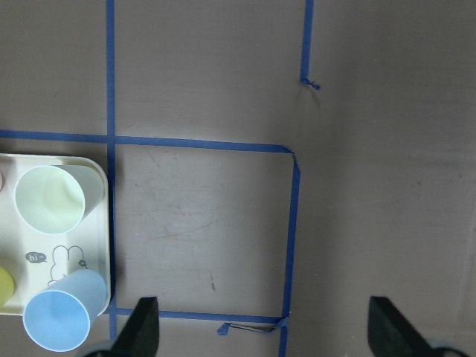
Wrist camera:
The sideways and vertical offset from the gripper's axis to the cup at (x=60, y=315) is 24.4 centimeters to the left and 14.7 centimeters down.
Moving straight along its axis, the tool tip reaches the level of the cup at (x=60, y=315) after 26.3 centimeters.
